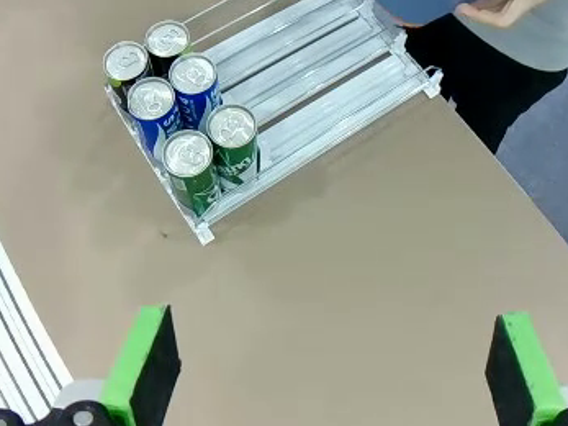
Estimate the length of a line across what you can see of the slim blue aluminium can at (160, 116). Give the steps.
Actual size ≈ 4.4 cm
Endpoints: (139, 126), (177, 110)
Size in the image = √((177 − 139)² + (126 − 110)²) = 41 px
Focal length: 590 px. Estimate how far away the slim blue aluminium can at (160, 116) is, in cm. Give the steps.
Distance = focal length × actual size / size in the image = 590 × 4.4 / 41 = 63.3 cm
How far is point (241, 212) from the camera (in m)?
0.705
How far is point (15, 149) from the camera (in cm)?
71.4
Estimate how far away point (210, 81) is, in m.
0.615
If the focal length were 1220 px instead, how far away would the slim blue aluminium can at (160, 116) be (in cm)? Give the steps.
Distance = focal length × actual size / size in the image = 1220 × 4.4 / 41 = 130.9 cm
